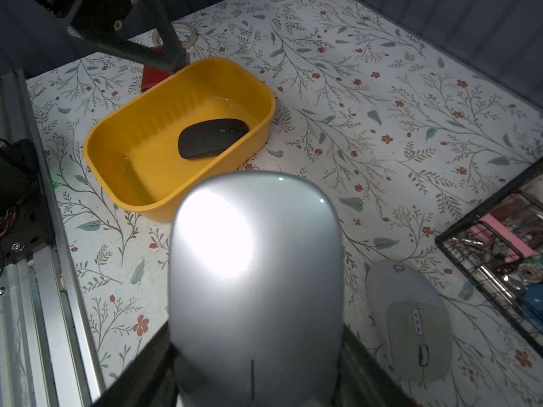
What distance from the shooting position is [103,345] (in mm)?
241

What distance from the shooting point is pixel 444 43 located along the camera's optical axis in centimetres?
48.3

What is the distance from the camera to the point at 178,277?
0.068 m

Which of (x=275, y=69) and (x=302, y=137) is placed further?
(x=275, y=69)

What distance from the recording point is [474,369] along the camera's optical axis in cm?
24.6

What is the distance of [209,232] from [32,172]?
0.431 meters

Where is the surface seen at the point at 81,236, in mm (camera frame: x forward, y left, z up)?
(291, 255, -41)

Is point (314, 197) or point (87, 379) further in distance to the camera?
point (87, 379)

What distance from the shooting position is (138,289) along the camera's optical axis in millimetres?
266

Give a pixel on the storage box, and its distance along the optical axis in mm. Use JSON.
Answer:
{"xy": [138, 140], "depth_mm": 341}

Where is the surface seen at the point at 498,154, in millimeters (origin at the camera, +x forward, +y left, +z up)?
(357, -333, 68)

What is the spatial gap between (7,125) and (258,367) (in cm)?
58.5

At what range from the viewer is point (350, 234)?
0.301 metres

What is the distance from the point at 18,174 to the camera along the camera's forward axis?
295mm

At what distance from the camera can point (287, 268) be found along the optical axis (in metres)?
0.068

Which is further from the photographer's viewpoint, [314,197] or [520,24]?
[520,24]

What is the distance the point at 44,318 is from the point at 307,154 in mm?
388

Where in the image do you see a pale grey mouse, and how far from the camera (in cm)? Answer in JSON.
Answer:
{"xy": [410, 317], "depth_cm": 22.9}

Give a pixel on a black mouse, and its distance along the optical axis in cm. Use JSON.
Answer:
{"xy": [210, 137], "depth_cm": 32.7}

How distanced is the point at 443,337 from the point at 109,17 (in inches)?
14.46
